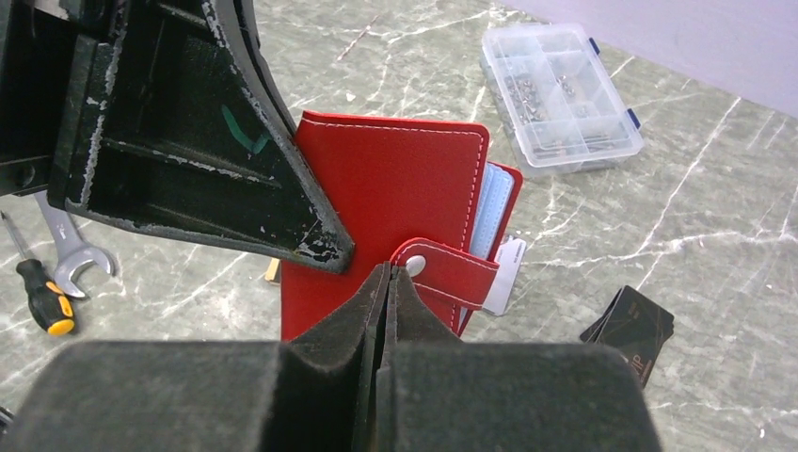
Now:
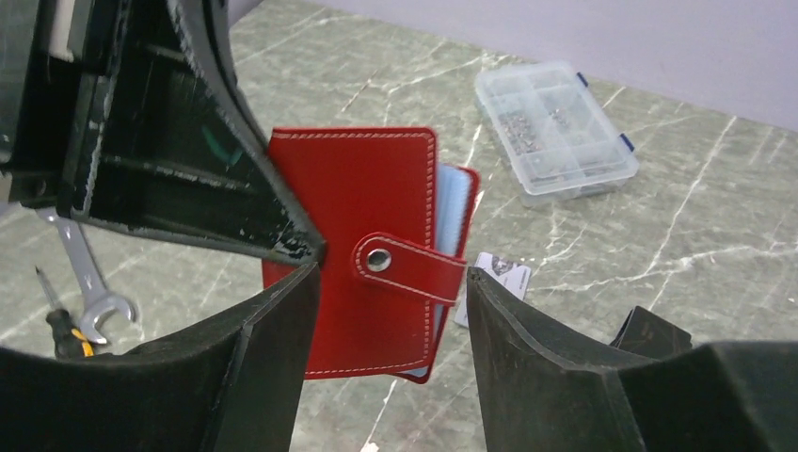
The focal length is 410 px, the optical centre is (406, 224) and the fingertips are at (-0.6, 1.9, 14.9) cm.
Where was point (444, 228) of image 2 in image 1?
[480, 231]
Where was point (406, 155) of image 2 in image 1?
[452, 154]
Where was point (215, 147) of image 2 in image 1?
[237, 132]
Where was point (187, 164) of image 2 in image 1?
[202, 150]
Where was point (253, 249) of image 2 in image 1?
[274, 249]
